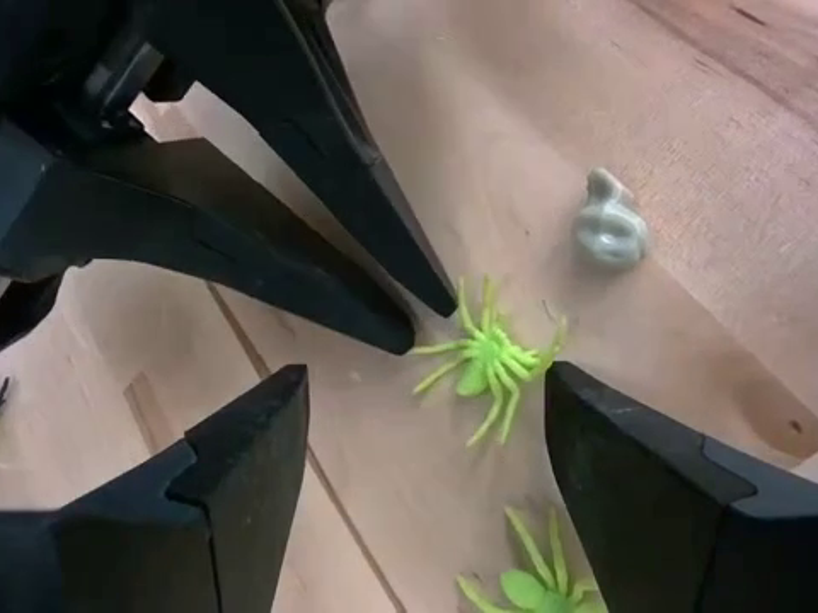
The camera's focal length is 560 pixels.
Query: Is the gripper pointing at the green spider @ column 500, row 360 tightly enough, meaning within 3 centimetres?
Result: Yes.
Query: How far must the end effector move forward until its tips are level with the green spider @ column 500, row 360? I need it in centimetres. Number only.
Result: 0.7
